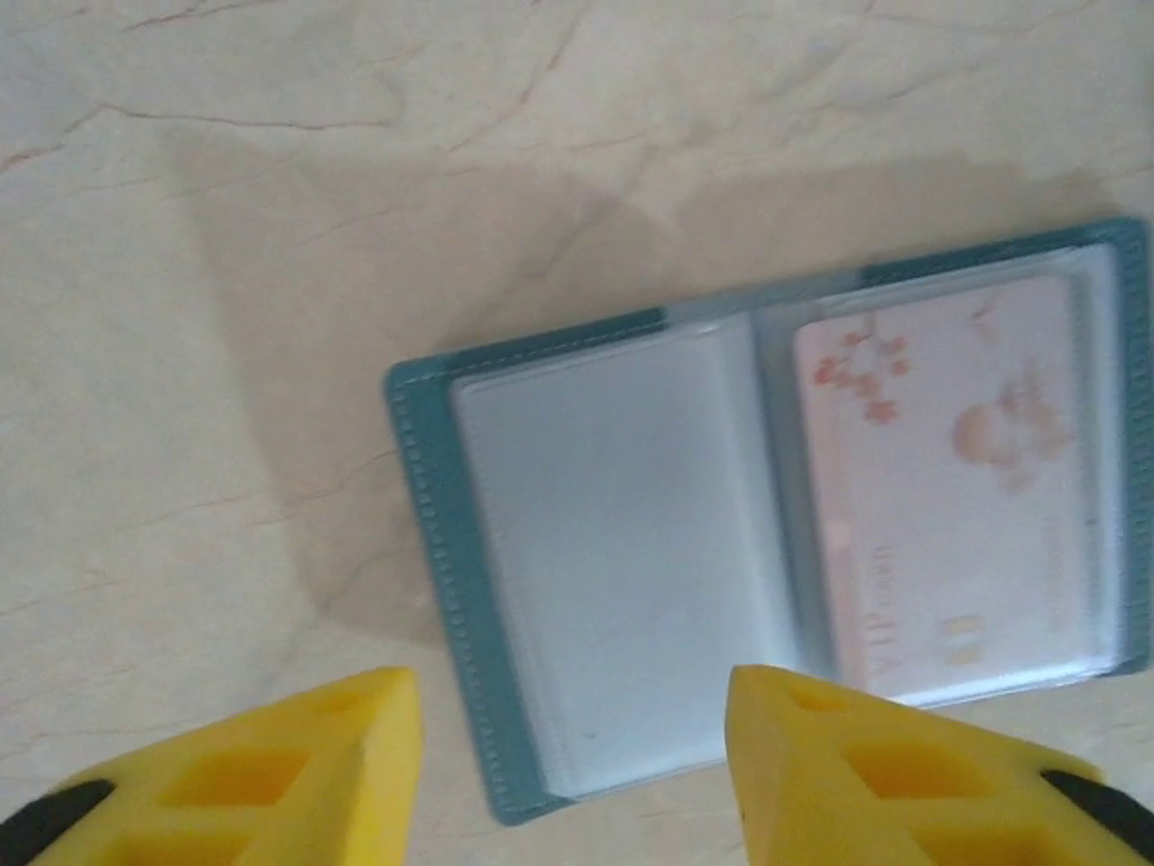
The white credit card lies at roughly 14.8 cm from the camera.
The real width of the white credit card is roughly 5.8 cm.
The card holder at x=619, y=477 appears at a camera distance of 14.3 cm.
